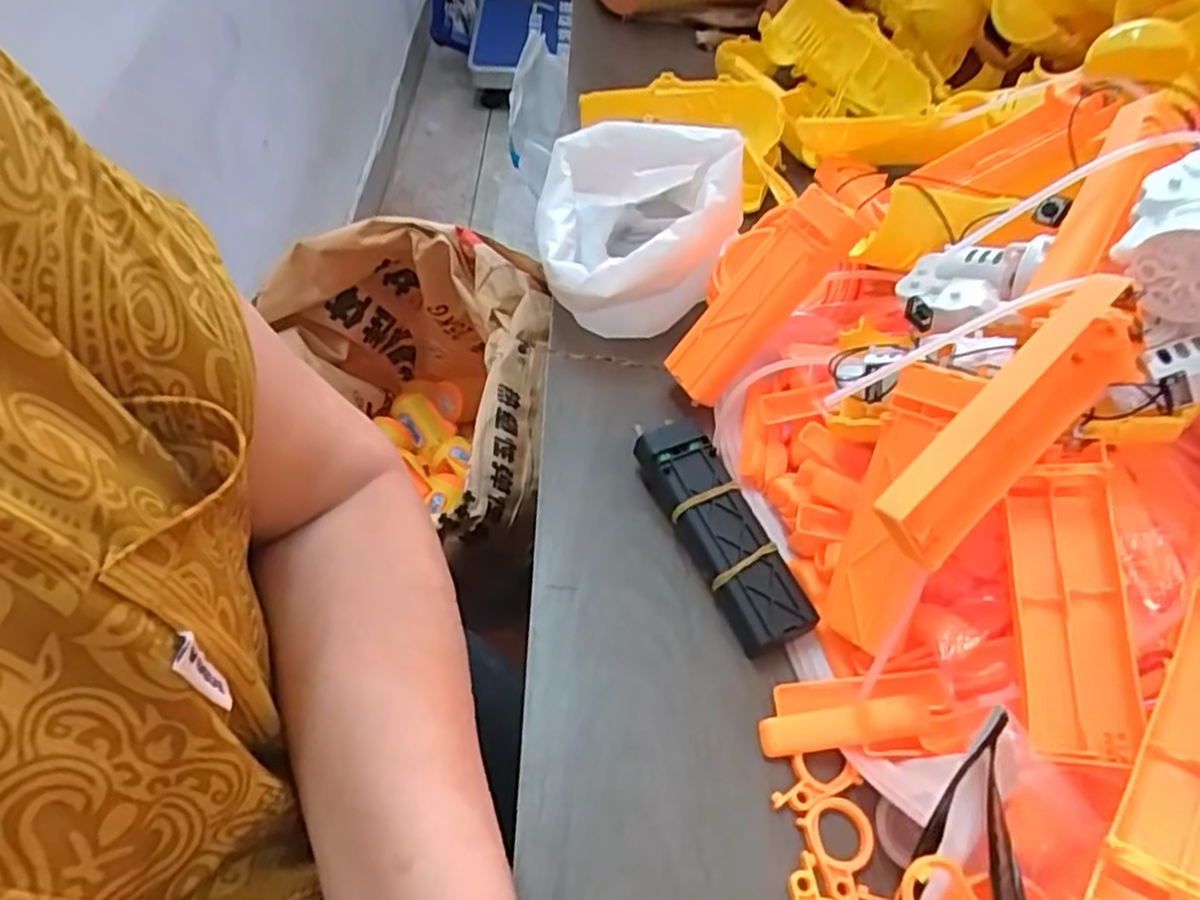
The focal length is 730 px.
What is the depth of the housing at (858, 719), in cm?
27.4
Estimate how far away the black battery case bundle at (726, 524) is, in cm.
32.5
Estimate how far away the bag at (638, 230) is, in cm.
40.4
